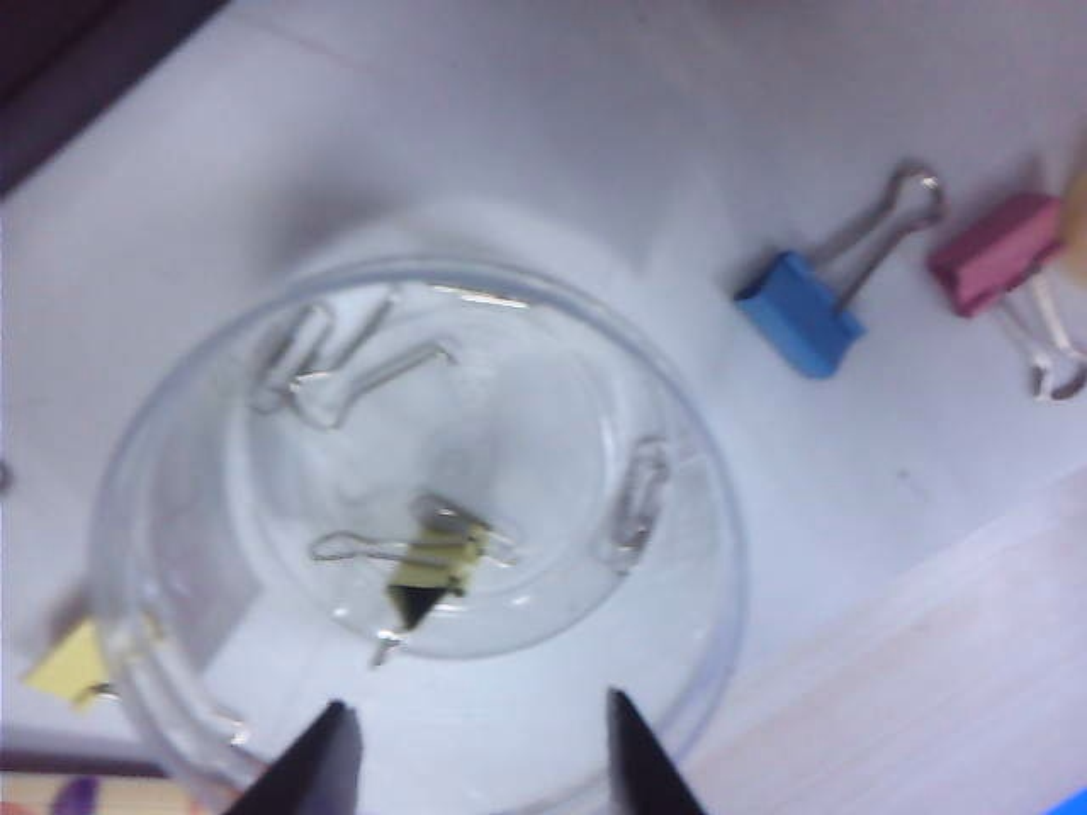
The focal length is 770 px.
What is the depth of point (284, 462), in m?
0.174
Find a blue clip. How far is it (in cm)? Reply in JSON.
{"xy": [805, 321], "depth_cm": 16.6}
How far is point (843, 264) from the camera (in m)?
0.172
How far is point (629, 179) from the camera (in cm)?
16.6
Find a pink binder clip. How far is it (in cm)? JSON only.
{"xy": [1006, 247], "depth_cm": 16.4}
